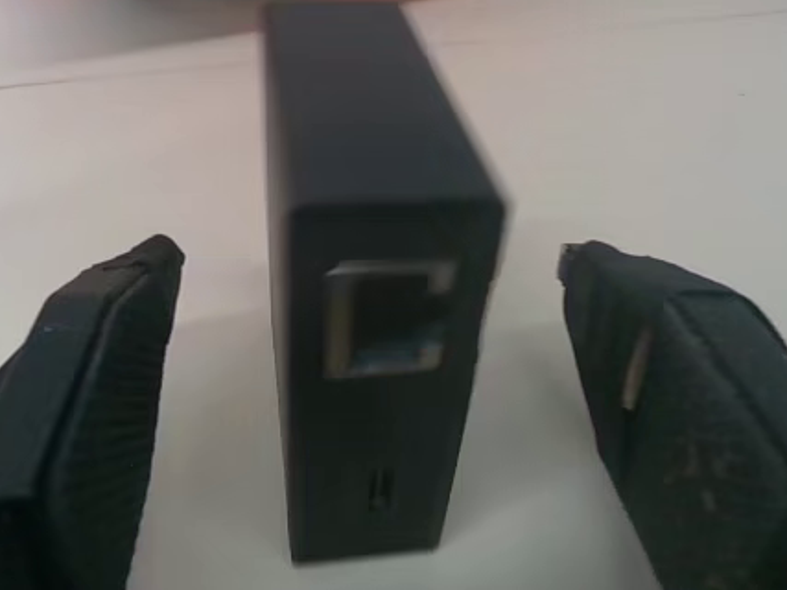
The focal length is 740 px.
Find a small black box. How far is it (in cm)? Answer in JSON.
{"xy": [354, 128], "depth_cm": 7.5}
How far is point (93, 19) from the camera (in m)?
0.230
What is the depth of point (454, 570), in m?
0.086
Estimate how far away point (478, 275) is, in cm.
6.8
